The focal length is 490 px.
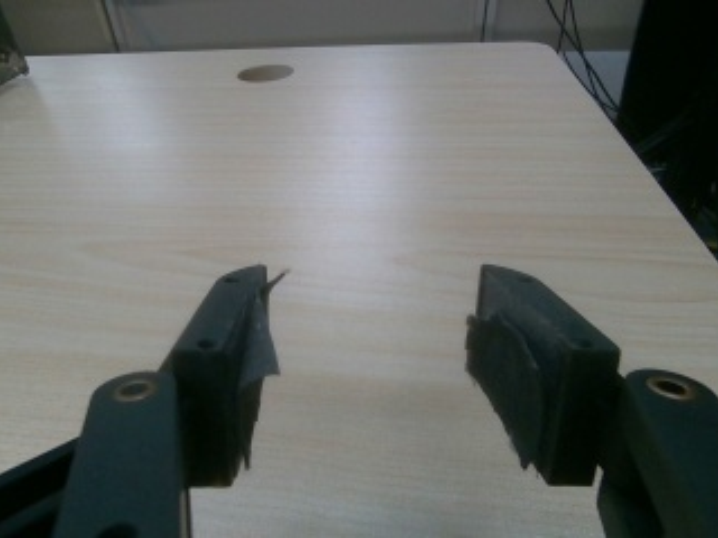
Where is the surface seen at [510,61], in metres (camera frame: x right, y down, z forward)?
(0.130, -0.179, 0.427)

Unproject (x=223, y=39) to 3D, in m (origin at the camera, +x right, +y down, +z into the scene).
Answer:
(-0.433, -0.732, 1.521)

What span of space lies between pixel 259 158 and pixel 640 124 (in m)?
1.24

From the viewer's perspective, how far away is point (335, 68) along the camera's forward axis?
43.3 cm

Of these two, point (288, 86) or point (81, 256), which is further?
point (288, 86)

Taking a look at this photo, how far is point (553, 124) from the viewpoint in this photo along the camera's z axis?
324 mm

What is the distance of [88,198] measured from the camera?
0.883 ft

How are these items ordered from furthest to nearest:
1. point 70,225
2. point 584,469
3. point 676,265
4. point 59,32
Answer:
point 59,32
point 70,225
point 676,265
point 584,469

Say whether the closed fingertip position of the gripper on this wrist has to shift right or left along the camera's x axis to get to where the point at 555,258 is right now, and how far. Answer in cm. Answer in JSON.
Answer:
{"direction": "right", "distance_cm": 8.2}

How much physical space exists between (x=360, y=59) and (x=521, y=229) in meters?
0.29

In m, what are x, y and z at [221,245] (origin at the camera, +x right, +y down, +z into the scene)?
(-0.066, -0.011, 0.229)

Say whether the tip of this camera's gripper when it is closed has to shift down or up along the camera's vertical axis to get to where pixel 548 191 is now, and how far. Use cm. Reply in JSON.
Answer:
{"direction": "up", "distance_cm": 4.7}

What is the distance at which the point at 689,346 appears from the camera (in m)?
0.18

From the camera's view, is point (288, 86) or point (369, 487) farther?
point (288, 86)

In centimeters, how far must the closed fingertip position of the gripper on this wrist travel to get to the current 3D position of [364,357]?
6.6

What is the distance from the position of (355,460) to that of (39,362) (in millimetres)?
125

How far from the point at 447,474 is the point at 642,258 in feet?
0.44

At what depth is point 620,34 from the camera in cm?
141.0

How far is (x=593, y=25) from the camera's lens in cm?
140.3

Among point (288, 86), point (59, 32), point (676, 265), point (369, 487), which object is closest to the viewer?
point (369, 487)

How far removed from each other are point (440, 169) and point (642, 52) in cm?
113.0

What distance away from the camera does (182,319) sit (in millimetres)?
191

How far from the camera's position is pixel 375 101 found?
364 millimetres

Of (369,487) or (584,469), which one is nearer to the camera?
(584,469)

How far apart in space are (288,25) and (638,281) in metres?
1.52

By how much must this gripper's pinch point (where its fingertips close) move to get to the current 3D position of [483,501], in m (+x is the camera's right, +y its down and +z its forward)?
(0.032, 0.057, 0.022)

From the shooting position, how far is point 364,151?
301mm
